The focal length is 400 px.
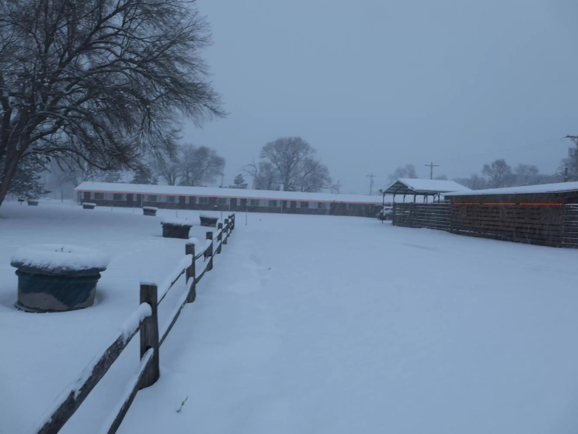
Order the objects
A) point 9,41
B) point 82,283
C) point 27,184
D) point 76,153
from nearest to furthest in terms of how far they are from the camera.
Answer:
point 82,283 → point 9,41 → point 76,153 → point 27,184

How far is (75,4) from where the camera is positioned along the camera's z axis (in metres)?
15.1

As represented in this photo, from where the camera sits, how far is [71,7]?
1504 cm

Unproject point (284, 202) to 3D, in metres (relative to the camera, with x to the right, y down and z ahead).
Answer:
(-0.66, -2.12, 59.94)

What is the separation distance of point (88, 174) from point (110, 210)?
2399 centimetres

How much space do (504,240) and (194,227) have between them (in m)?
16.4

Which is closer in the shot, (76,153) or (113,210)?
(76,153)

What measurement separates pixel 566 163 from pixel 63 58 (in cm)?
4694

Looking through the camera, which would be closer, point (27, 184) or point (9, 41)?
point (9, 41)

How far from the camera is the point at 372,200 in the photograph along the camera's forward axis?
6220cm

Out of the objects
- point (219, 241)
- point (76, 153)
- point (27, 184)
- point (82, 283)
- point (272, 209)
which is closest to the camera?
point (82, 283)

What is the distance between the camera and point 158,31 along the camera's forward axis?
18.2 meters

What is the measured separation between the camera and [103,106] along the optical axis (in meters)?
17.3

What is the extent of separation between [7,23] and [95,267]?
14907mm

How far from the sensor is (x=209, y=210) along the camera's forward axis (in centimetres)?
5596

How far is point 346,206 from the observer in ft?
202

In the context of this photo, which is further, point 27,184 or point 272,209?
point 272,209

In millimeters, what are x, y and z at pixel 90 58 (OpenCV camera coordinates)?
(-8586, -6826, 17342)

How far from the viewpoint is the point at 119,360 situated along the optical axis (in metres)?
4.17

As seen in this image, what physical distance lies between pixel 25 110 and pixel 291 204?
45.8m

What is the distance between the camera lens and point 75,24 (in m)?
15.4

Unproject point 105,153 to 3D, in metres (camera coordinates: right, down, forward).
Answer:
(-7.96, -2.76, 17.40)

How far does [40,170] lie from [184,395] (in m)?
28.5
